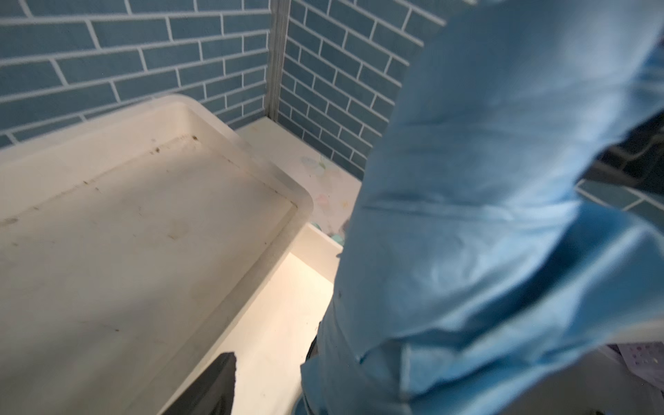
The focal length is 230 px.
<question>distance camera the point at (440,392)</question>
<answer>7.1cm</answer>
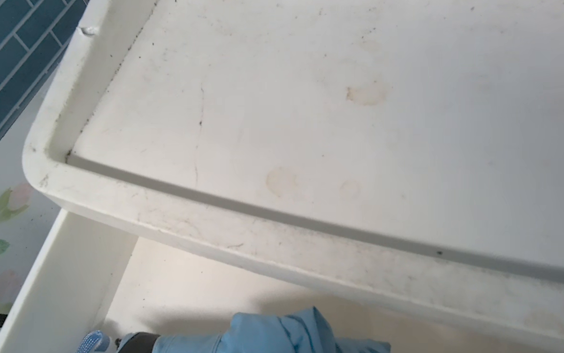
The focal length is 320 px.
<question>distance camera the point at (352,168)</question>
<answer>14.7cm</answer>
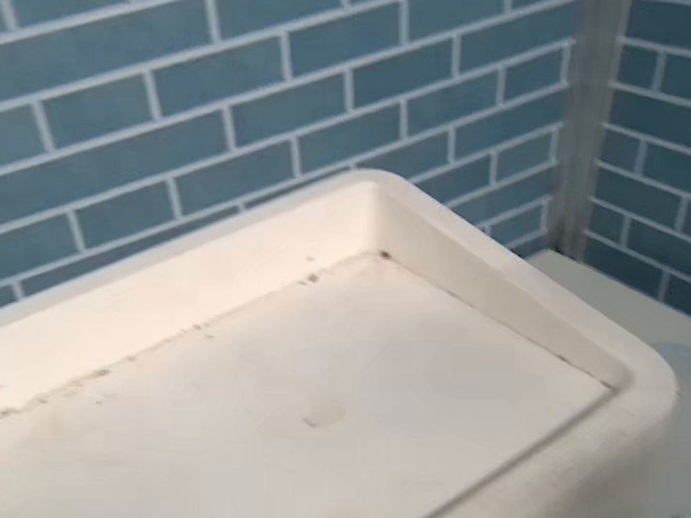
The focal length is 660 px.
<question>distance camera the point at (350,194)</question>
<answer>35.9cm</answer>
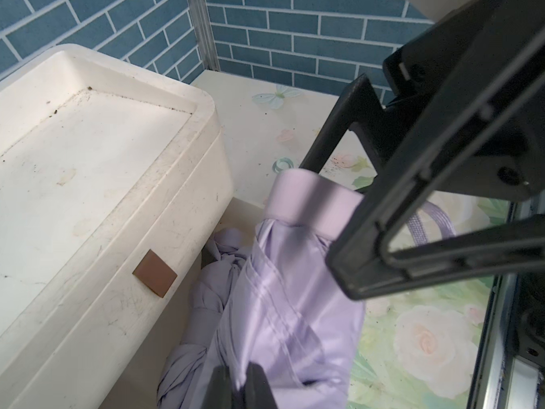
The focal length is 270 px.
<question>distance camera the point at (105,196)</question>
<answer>18.0cm</answer>
